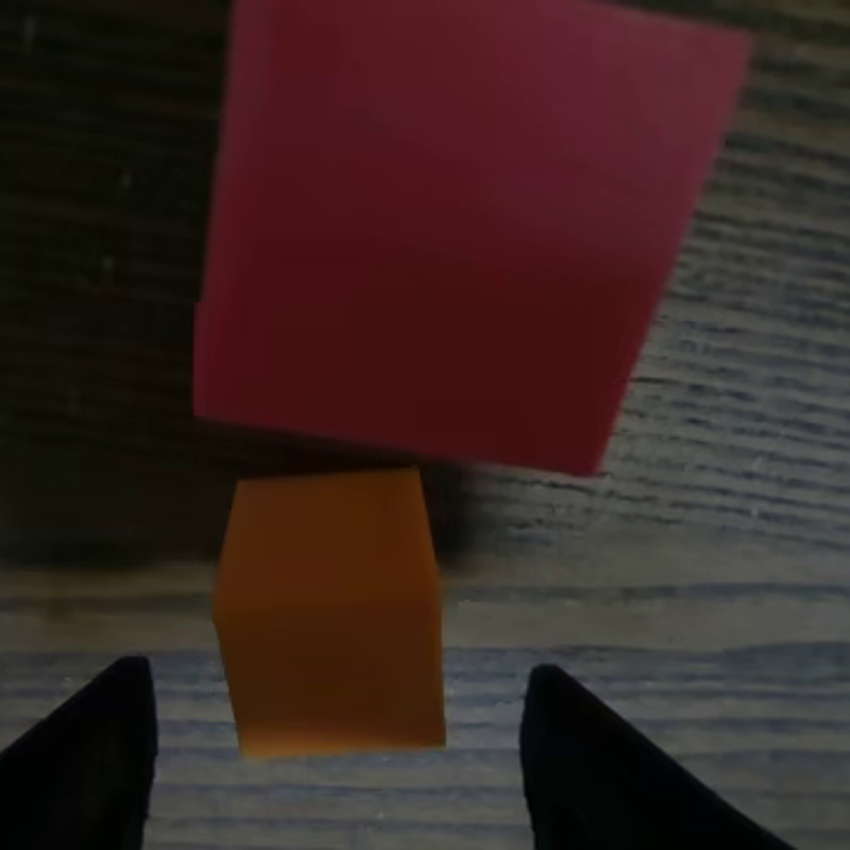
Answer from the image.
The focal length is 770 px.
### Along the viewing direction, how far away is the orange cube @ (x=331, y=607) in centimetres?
8.5 centimetres

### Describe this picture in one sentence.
A dim view from above shows a large red block and a smaller orange block on a wood-grain surface, with the two dark fingers of a gripper at the bottom edge.

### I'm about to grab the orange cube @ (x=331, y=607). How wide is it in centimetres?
2.6 centimetres

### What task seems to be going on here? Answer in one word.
Grasping

